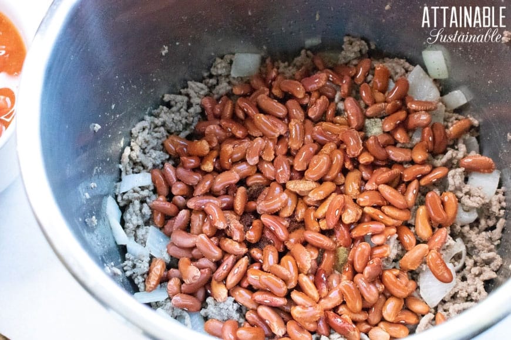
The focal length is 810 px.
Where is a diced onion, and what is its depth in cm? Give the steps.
Location: (115, 221)
Edges: (108, 196), (121, 244)
Size in pixels = √((121 - 108)² + (244 - 196)²) = 50 px
Actual size ≈ 2.6 cm
Distance from the camera = focal length · actual size / size in pixels = 810 · 2.6 / 50 = 42.1 cm
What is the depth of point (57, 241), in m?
0.349
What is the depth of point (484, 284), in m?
0.413
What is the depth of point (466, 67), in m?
0.443
